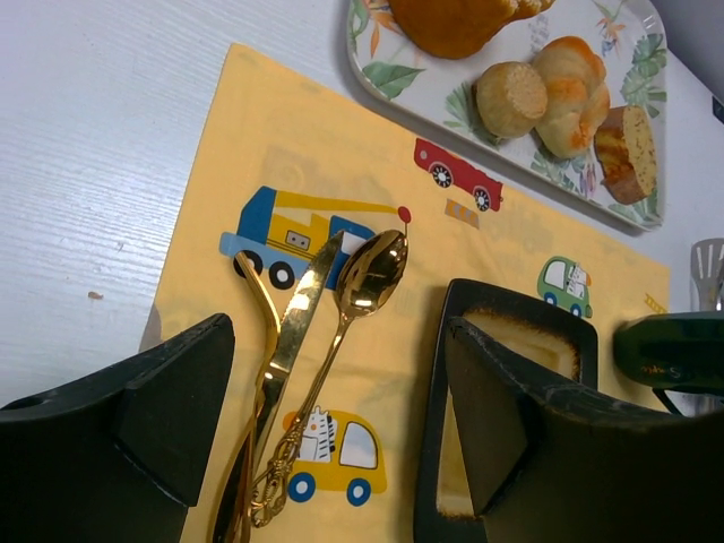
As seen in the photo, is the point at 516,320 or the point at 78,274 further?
the point at 516,320

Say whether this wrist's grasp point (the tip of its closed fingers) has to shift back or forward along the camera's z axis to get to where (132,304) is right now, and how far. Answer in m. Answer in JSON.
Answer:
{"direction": "forward", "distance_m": 0.094}

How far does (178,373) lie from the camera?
102mm

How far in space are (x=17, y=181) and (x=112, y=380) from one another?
19.5 cm

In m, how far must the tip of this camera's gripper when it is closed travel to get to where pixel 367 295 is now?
0.149

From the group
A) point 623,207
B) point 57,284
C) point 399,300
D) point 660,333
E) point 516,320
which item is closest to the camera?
point 57,284

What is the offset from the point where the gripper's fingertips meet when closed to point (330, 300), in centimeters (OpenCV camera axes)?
(-1.0, 0.0, 15.4)

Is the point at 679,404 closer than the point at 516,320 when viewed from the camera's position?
No

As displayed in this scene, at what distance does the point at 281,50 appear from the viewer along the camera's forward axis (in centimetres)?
30.6

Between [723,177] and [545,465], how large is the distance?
0.822m

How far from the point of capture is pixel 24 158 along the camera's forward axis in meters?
0.225

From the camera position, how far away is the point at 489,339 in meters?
0.115

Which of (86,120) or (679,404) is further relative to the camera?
(679,404)

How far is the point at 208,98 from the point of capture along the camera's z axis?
27.7 centimetres

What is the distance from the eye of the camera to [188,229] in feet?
0.860

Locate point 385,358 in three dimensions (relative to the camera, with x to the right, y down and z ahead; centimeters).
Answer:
(2.3, 5.9, 32.1)

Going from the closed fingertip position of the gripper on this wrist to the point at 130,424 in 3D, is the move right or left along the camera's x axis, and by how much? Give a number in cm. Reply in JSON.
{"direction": "left", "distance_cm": 3.5}

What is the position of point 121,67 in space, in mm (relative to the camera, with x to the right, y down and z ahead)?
(-133, -120, 253)

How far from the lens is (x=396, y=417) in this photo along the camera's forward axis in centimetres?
32.1

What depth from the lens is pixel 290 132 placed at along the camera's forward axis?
30.2 centimetres

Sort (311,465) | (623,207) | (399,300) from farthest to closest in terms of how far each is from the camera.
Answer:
(623,207)
(399,300)
(311,465)

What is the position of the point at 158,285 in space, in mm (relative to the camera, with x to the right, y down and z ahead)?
(-110, 6, 251)

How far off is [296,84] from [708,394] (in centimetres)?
45.2

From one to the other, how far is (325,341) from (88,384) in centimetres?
21.5

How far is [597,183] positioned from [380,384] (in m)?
0.345

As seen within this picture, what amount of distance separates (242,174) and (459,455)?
0.259 m

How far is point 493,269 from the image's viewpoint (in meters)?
0.388
